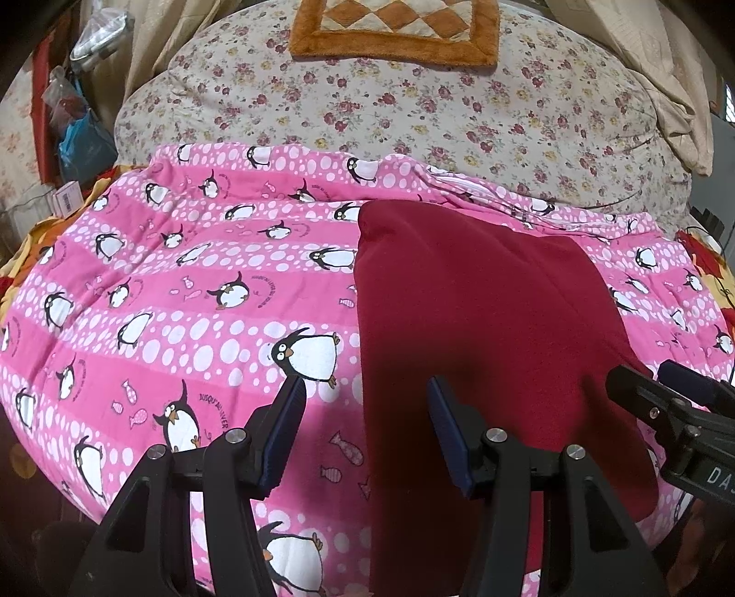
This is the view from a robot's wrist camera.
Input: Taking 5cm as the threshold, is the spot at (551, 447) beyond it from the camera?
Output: yes
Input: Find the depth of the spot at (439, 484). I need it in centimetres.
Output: 10.5
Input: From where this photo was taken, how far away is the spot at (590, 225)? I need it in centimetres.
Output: 38.5
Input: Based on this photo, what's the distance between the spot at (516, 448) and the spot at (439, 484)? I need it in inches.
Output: 2.1
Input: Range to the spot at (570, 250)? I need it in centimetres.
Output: 18.7
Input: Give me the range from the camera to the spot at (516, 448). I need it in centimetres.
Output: 6.8
